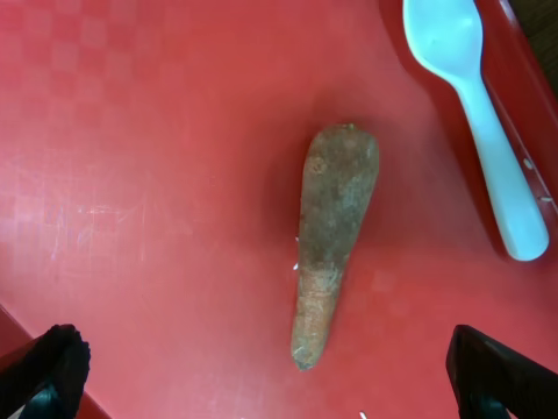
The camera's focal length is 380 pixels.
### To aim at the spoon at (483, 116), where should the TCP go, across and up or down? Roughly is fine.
right by 10 cm, up by 3 cm

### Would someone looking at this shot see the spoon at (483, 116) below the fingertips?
no

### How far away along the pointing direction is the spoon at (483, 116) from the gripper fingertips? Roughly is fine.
11 cm

